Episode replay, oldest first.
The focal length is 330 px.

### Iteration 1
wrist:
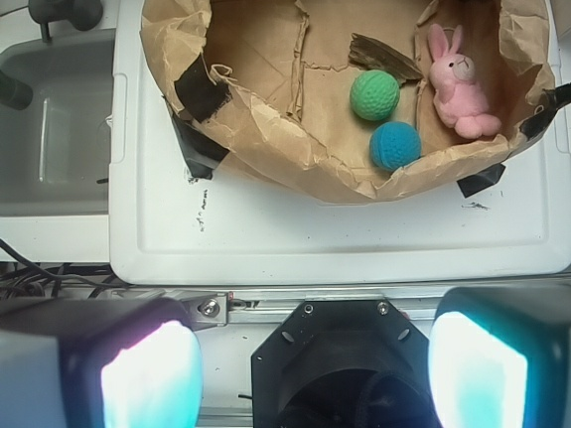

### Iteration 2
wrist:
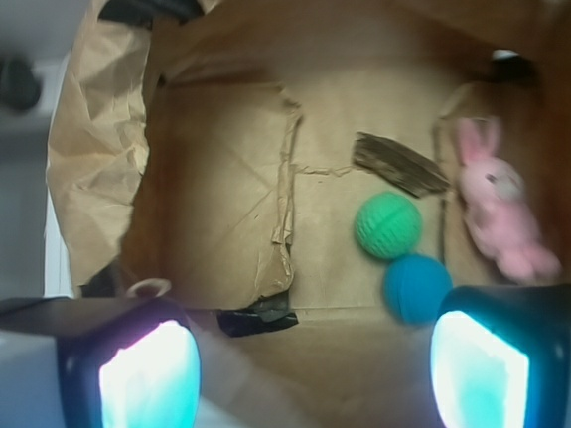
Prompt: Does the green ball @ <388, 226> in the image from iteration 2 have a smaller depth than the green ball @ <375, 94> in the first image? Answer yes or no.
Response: yes

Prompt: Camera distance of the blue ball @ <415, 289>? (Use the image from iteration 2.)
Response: ~0.185 meters

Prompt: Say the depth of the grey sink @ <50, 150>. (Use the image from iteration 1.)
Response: ~0.335 meters

